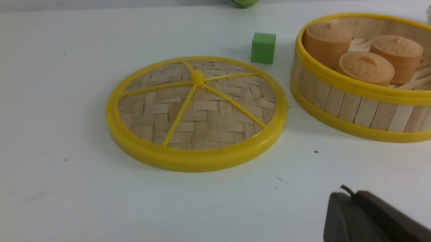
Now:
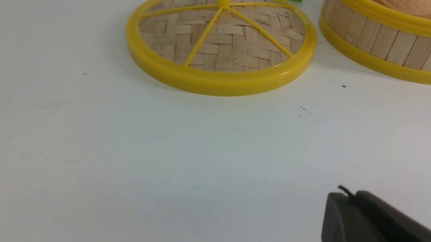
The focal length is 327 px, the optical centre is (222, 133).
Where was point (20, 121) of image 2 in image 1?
[3, 219]
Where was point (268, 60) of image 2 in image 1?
[242, 133]
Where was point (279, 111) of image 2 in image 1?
[256, 185]
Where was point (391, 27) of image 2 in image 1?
[353, 94]
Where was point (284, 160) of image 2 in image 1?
[263, 239]
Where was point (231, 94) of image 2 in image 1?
[209, 170]
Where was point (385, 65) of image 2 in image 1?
[353, 128]
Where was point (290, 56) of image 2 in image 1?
[263, 127]
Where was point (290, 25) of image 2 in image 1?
[261, 95]
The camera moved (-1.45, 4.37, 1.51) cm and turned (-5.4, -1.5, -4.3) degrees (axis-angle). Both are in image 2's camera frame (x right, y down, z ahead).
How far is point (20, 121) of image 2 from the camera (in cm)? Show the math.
Match in image 1: (3, 219)
Lens distortion: small
Corrected for the turn = (3, 219) rotated by (5.4, 1.5, 4.3) degrees = (14, 170)
Disparity in y = 170 - 121 = 49 px
Pixels from centre = 170 - 133 = 37 px
Depth = (focal length * move down - pixels from centre * move ahead) / disparity = (327 * 4.37 - 37 * 1.51) / 49 = (1428.99 - 55.87) / 49 = 1373.12 / 49 = 28.0 cm
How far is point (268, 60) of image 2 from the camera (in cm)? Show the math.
Match in image 1: (242, 133)
Lens distortion: small
Corrected for the turn = (242, 133) rotated by (5.4, 1.5, 4.3) degrees = (252, 104)
Disparity in y = 104 - 60 = 44 px
Pixels from centre = 104 - 133 = -29 px
Depth = (focal length * move down - pixels from centre * move ahead) / disparity = (327 * 4.37 - (-29) * 1.51) / 44 = (1428.99 - (-43.79)) / 44 = 1472.78 / 44 = 33.5 cm
